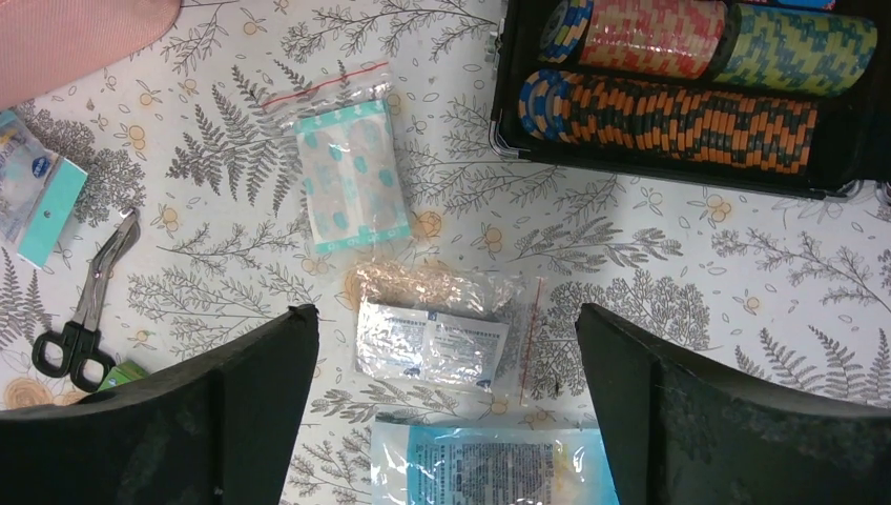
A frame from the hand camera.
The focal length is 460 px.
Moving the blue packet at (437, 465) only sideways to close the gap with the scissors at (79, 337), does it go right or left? Left.
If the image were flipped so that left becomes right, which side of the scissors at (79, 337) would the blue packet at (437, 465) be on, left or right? Left.
